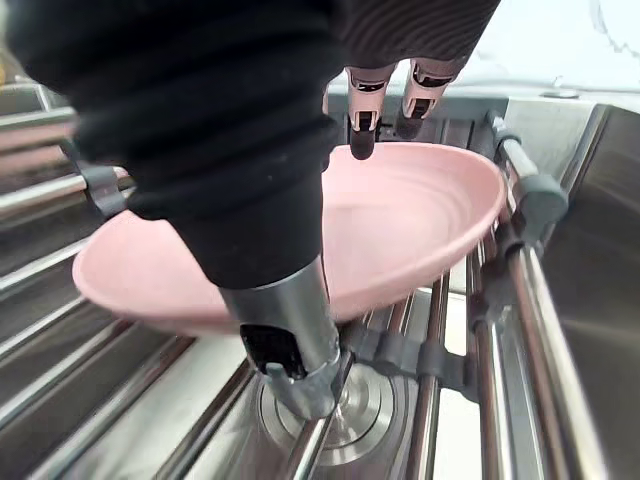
farther one between the spot at pixel (241, 299) and the spot at pixel (118, 344): the spot at pixel (118, 344)
depth to the spot at pixel (335, 331): 8.1cm
z offset the spot at pixel (326, 373) from the spot at pixel (184, 59): 4.5cm
3D dist the spot at pixel (241, 299) to the spot at pixel (335, 331): 2.9cm
distance from the spot at pixel (229, 292) to the spot at pixel (184, 59): 4.2cm
measured depth of the spot at pixel (229, 292): 6.4cm
depth at the spot at pixel (261, 296): 6.3cm
